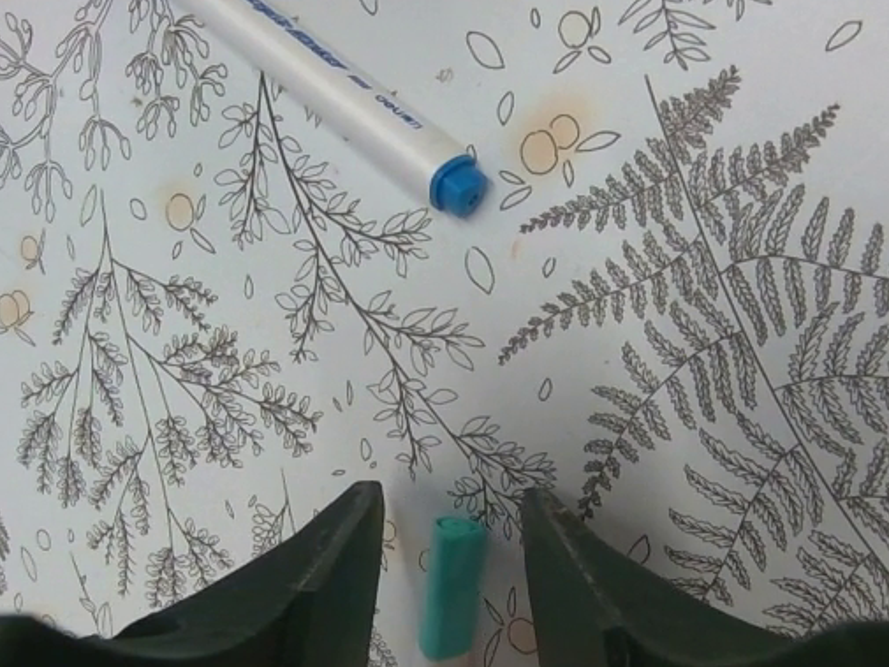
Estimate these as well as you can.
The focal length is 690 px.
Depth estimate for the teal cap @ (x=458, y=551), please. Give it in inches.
6.0 inches.
